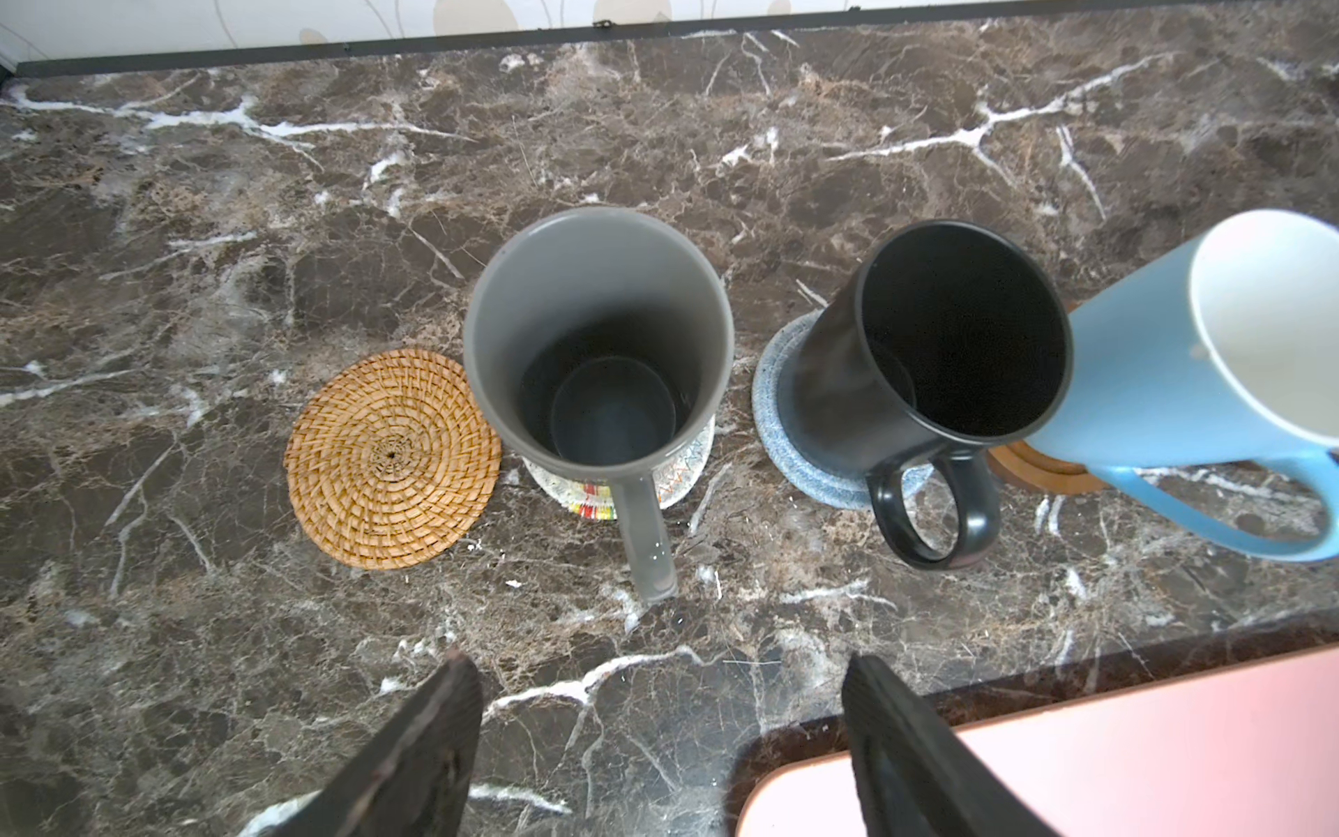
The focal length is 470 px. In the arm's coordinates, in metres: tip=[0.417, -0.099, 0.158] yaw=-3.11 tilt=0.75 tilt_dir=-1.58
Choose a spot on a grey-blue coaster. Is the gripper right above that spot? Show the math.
Grey-blue coaster: at (783, 427)
Where the gripper would land: (647, 618)
Offset right in the image ~ 0.073 m
Offset up in the image ~ 0.091 m
Image right, in the arm's axes = (cos(yaw), sin(yaw)) = (cos(-3.11), sin(-3.11)) = (-1.000, -0.032)
Image up, in the arm's axes = (-sin(yaw), cos(yaw)) = (0.032, -1.000)
Move = offset right * image right + offset up * image up = 0.073 * (-1.000, -0.032) + 0.091 * (0.032, -1.000) = (-0.070, -0.093) m
Target = tip + move = (0.417, -0.099) + (-0.070, -0.093) = (0.347, -0.192) m
Length of the move = sqrt((-0.070)**2 + (-0.093)**2) = 0.116 m
Lined up (within 0.02 m)? 0.116 >= 0.02, so no
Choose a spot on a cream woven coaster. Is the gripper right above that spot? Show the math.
Cream woven coaster: at (681, 485)
Where the gripper would land: (647, 618)
Offset right in the image ~ 0.017 m
Offset up in the image ~ 0.061 m
Image right, in the arm's axes = (cos(yaw), sin(yaw)) = (cos(-3.11), sin(-3.11)) = (-1.000, -0.032)
Image up, in the arm's axes = (-sin(yaw), cos(yaw)) = (0.032, -1.000)
Move = offset right * image right + offset up * image up = 0.017 * (-1.000, -0.032) + 0.061 * (0.032, -1.000) = (-0.015, -0.062) m
Target = tip + move = (0.417, -0.099) + (-0.015, -0.062) = (0.402, -0.161) m
Length of the move = sqrt((-0.015)**2 + (-0.062)**2) = 0.064 m
Lined up (within 0.02 m)? 0.064 >= 0.02, so no
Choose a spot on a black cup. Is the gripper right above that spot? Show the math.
Black cup: at (942, 340)
Where the gripper would land: (647, 618)
Offset right in the image ~ 0.140 m
Offset up in the image ~ 0.120 m
Image right, in the arm's axes = (cos(yaw), sin(yaw)) = (cos(-3.11), sin(-3.11)) = (-1.000, -0.032)
Image up, in the arm's axes = (-sin(yaw), cos(yaw)) = (0.032, -1.000)
Move = offset right * image right + offset up * image up = 0.140 * (-1.000, -0.032) + 0.120 * (0.032, -1.000) = (-0.136, -0.124) m
Target = tip + move = (0.417, -0.099) + (-0.136, -0.124) = (0.281, -0.223) m
Length of the move = sqrt((-0.136)**2 + (-0.124)**2) = 0.184 m
Lined up (within 0.02 m)? 0.184 >= 0.02, so no
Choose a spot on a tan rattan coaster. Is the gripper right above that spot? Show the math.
Tan rattan coaster: at (391, 457)
Where the gripper would land: (647, 618)
Offset right in the image ~ -0.134 m
Offset up in the image ~ 0.074 m
Image right, in the arm's axes = (cos(yaw), sin(yaw)) = (cos(-3.11), sin(-3.11)) = (-1.000, -0.032)
Image up, in the arm's axes = (-sin(yaw), cos(yaw)) = (0.032, -1.000)
Move = offset right * image right + offset up * image up = -0.134 * (-1.000, -0.032) + 0.074 * (0.032, -1.000) = (0.136, -0.070) m
Target = tip + move = (0.417, -0.099) + (0.136, -0.070) = (0.553, -0.169) m
Length of the move = sqrt(0.136**2 + (-0.070)**2) = 0.153 m
Lined up (within 0.02 m)? 0.153 >= 0.02, so no
